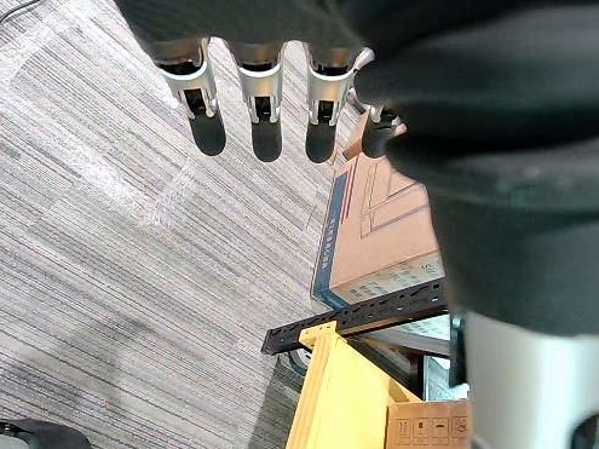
depth of pixel (220, 439)
[centimeters]
Answer: About 60.9 cm.
quick check: pixel (511, 136) or pixel (300, 172) closer to cam?
Answer: Pixel (511, 136).
Please tell me the depth of pixel (130, 286) as seen from the camera. [centimeters]
Answer: About 60.9 cm.
Which one's further back, pixel (124, 76) or pixel (352, 183)?
Answer: Pixel (352, 183).
Depth estimate for pixel (17, 362), please. [centimeters]
Answer: About 48.5 cm.
How far is it from pixel (130, 286) over to pixel (124, 76) in centimeters?
Answer: About 46.4 cm.
